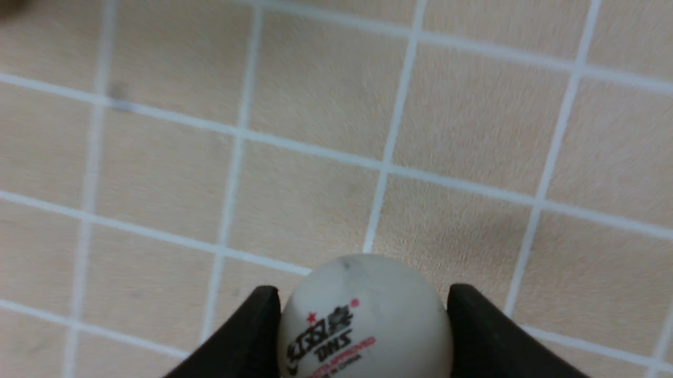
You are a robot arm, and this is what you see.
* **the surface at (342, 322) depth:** 0.091 m
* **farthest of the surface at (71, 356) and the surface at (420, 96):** the surface at (71, 356)
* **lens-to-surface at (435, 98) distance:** 0.147 m
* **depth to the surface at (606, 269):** 0.149 m
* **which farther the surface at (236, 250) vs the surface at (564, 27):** the surface at (236, 250)
